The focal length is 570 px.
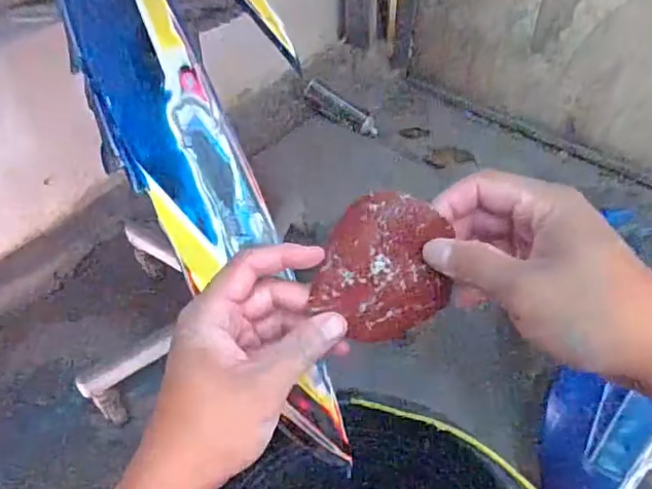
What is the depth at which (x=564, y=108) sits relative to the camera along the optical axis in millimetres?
1256

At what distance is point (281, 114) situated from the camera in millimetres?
1330

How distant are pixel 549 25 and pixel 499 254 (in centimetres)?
107.8

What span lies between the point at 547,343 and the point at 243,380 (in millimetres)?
155

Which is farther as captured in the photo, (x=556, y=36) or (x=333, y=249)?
(x=556, y=36)

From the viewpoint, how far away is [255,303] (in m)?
0.336

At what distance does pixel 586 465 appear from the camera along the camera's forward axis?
690 mm

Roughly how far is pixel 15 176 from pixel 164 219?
68.1 cm

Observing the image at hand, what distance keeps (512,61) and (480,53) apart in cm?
7.6

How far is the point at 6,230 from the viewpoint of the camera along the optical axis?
104.6 centimetres

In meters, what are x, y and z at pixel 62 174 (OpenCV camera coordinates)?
(-0.492, -0.131, 1.066)

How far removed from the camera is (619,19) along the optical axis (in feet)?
3.627

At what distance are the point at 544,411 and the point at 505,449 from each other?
3.09 inches

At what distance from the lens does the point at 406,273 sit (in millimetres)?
324

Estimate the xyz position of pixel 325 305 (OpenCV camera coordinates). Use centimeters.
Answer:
(0.0, 3.5, 32.8)

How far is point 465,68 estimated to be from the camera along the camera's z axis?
1.351m

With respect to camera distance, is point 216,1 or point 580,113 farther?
point 580,113

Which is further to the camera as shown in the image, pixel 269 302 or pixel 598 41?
pixel 598 41

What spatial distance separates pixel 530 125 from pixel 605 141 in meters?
0.164

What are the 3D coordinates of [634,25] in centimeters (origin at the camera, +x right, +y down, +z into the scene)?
(59.1, -42.1, 109.7)

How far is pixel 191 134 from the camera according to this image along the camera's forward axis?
1.571ft

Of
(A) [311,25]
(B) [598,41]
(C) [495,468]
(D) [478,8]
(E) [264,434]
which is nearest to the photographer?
(E) [264,434]

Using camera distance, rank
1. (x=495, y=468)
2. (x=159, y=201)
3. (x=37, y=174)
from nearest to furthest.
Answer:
(x=159, y=201) → (x=495, y=468) → (x=37, y=174)
